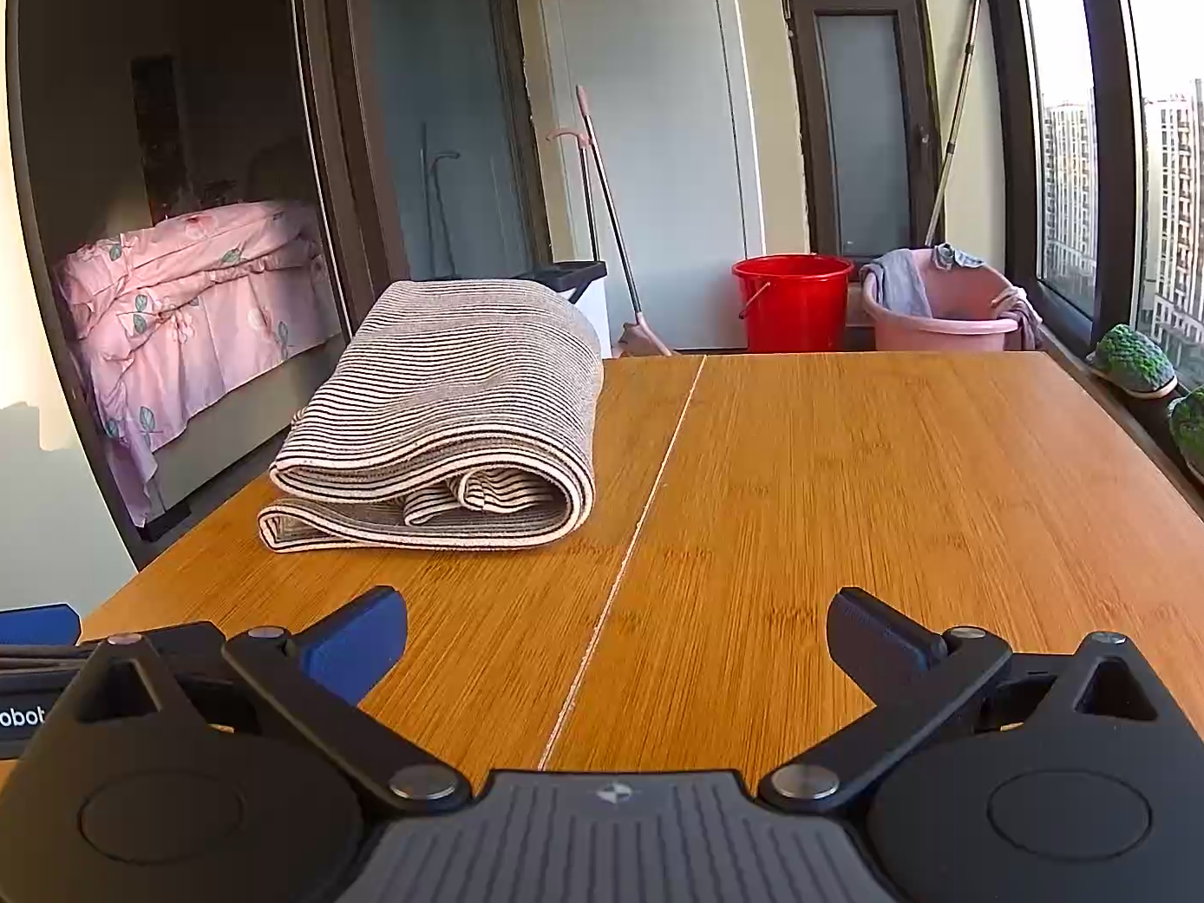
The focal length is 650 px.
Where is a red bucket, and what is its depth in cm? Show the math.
Position in the image: (790, 304)
Edges: (743, 305), (847, 302)
Size in the image = √((847 − 743)² + (305 − 302)²) = 104 px
True size ≈ 28.7 cm
Depth = focal length × true size / size in the image = 650 × 28.7 / 104 = 179.4 cm
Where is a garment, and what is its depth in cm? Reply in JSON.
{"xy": [452, 425], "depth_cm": 26.3}
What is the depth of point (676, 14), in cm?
163.8
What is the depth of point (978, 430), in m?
0.322
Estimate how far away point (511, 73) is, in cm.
179.8
